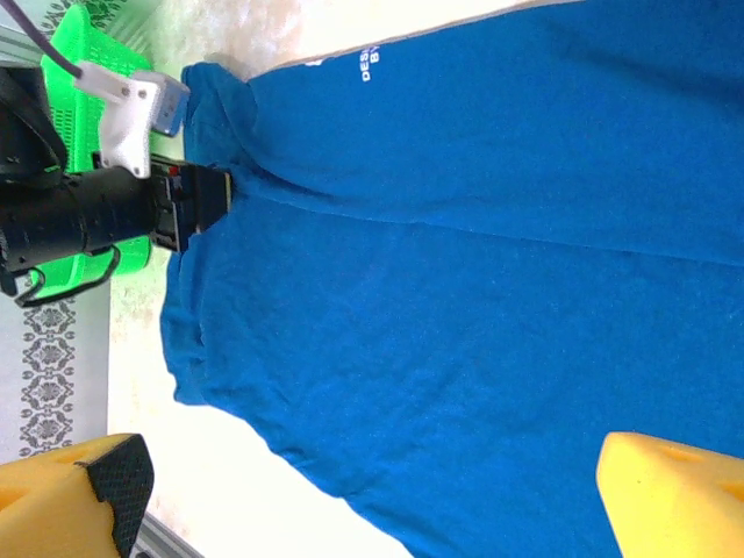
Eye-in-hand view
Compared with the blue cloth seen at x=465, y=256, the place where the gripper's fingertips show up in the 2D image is lower.
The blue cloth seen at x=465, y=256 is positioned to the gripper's right.
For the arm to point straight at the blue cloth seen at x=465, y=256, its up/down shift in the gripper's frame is 0.033 metres down.
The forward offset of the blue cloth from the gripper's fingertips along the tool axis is 0.188 metres.
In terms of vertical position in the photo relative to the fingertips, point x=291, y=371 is further up.
